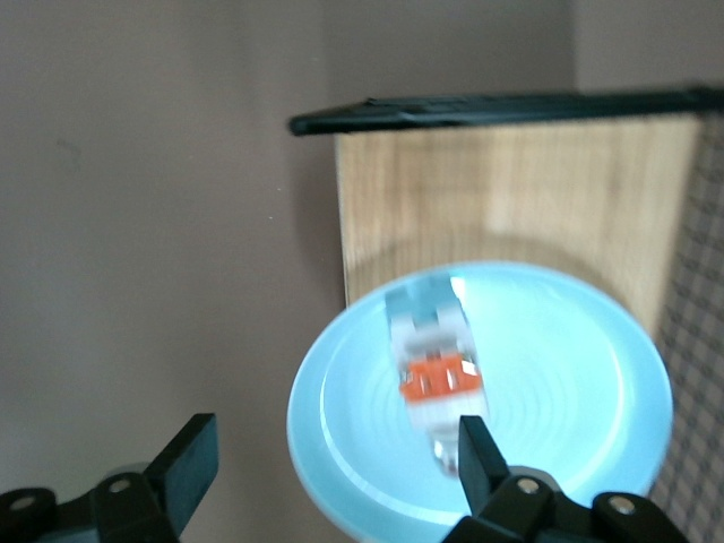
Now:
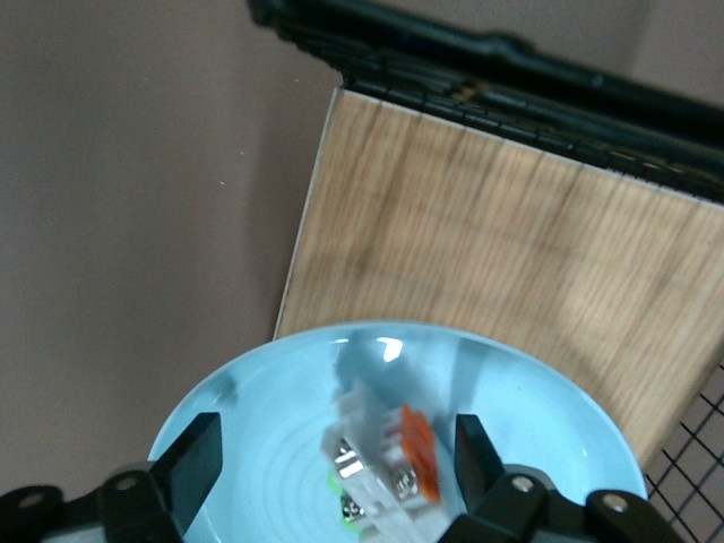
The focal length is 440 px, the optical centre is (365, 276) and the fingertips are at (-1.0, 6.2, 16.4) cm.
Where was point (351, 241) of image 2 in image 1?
[379, 228]
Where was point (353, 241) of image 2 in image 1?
[381, 227]
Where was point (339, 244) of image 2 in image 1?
[372, 232]
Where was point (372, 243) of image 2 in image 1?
[395, 224]
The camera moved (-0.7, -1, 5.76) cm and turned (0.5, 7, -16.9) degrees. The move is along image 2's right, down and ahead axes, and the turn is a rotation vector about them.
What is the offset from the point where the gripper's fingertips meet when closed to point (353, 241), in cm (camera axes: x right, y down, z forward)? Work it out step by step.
Match in image 1: (381, 227)
Lens distortion: small
With the camera's turn undone = (381, 227) rotated by (-0.5, -7, 16.9) degrees = (341, 230)
Disparity in x = 341 − 353 = -12 px
Pixels from centre = 341 − 365 = -24 px
Depth = (focal length × move right − pixels from centre × move ahead) / disparity = (440 × (-0.7) − (-24) × 5.76) / (-12) = (-308 − (-138.24)) / (-12) = -169.76 / (-12) = 14.1 cm
Right of the camera = (x − centre x) × depth / focal length = (353 − 365) × 14.1 / 440 = -0.4 cm
Down from the camera = (y − centre y) × depth / focal length = (241 − 276) × 14.1 / 440 = -1.1 cm
From the fingertips = (right, down, depth) − fingertips = (-0.4, -1.1, 14.1) − (-1.0, 6.2, 16.4) = (0.6, -7.3, -2.3) cm
If I closed now, would that point be between the fingertips? no
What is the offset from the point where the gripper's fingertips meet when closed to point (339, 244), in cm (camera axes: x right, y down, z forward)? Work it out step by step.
Match in image 1: (372, 232)
Lens distortion: small
With the camera's turn undone = (372, 232) rotated by (-0.5, -7, 16.9) degrees = (331, 232)
Disparity in y = 232 − 244 = -12 px
Pixels from centre = 232 − 276 = -44 px
Depth = (focal length × move down − pixels from centre × move ahead) / disparity = (440 × (-1) − (-44) × 5.76) / (-12) = (-440 − (-253.44)) / (-12) = -186.56 / (-12) = 15.5 cm
Right of the camera = (x − centre x) × depth / focal length = (339 − 365) × 15.5 / 440 = -0.9 cm
Down from the camera = (y − centre y) × depth / focal length = (244 − 276) × 15.5 / 440 = -1.1 cm
From the fingertips = (right, down, depth) − fingertips = (-0.9, -1.1, 15.5) − (-1.0, 6.2, 16.4) = (0.1, -7.3, -0.9) cm
If I closed now, would that point be between the fingertips? no
